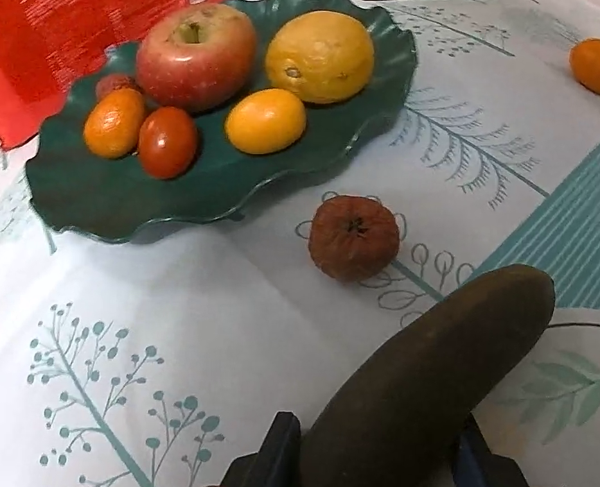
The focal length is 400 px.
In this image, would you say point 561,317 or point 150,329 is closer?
point 561,317

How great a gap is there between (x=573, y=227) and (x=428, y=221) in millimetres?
69

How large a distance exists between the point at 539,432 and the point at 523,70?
232 mm

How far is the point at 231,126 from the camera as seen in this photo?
0.175 meters

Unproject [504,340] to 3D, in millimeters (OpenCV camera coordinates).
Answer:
(59, 27, 101)

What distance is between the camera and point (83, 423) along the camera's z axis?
133mm

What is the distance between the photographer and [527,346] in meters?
0.105

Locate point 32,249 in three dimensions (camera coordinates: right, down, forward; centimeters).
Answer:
(-16.0, -0.6, 19.7)

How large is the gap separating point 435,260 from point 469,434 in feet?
0.242

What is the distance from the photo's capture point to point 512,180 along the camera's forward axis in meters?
0.166

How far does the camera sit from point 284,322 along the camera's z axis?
0.470ft

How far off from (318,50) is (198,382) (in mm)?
153

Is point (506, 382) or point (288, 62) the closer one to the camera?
point (506, 382)

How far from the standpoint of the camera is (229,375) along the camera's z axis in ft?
0.443

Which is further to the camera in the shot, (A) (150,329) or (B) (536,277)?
(A) (150,329)

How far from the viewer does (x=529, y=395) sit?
0.112m

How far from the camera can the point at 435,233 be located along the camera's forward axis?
155mm

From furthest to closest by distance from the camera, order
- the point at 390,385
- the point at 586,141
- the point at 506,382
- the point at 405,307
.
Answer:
the point at 586,141 > the point at 405,307 > the point at 506,382 > the point at 390,385

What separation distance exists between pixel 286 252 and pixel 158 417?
0.267 ft

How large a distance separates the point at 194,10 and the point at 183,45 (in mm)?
26

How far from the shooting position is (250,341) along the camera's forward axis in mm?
141

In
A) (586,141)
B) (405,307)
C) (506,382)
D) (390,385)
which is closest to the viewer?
(390,385)

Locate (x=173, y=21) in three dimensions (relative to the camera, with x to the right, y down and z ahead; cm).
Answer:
(-7.0, -11.9, 17.7)
